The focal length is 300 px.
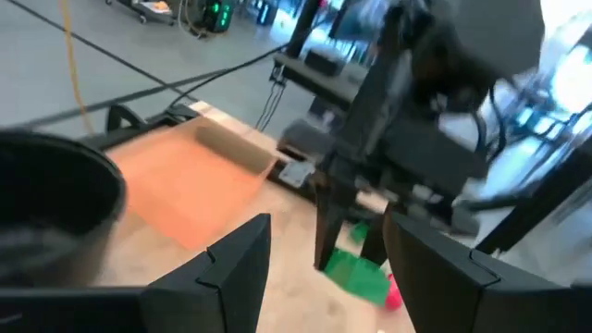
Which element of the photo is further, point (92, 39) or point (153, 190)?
point (92, 39)

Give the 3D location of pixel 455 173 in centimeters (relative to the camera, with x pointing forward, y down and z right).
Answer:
(20.1, 0.2, 10.6)

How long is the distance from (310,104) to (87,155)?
10.921 ft

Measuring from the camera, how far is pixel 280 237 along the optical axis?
0.53m

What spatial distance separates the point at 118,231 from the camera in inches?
16.29

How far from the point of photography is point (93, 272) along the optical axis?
290 millimetres

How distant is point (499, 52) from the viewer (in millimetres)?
177

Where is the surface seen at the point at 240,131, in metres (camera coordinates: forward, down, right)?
(0.741, -0.094, -0.142)

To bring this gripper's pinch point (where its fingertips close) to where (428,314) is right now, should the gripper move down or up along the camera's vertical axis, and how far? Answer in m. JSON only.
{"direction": "down", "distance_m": 0.018}

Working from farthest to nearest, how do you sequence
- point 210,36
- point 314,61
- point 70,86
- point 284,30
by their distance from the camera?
point 284,30, point 210,36, point 70,86, point 314,61

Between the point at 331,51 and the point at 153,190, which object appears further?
the point at 331,51

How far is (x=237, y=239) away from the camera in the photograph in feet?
0.27

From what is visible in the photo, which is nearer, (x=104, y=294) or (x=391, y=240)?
(x=104, y=294)

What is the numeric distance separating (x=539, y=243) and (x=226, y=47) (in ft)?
14.67

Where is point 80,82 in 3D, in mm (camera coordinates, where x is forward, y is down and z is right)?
(2192, -644, -1608)

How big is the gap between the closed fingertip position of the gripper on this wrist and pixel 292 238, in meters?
0.44

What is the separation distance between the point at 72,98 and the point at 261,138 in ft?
6.38

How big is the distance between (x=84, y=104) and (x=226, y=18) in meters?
3.12

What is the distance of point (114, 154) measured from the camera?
0.52 m

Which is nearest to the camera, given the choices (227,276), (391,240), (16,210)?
(227,276)

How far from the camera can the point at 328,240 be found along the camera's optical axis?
0.24m

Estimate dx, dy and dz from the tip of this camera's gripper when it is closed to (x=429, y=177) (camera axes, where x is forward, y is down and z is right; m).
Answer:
(0.095, -0.014, 0.080)

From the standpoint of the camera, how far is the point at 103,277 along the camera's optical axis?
1.170 feet

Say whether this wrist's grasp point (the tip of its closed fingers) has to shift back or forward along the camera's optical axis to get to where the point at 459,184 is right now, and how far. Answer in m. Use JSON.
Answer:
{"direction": "forward", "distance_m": 0.091}

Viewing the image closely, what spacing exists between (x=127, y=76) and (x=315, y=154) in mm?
2856

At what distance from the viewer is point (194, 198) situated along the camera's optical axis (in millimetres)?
521

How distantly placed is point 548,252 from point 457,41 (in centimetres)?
384.9
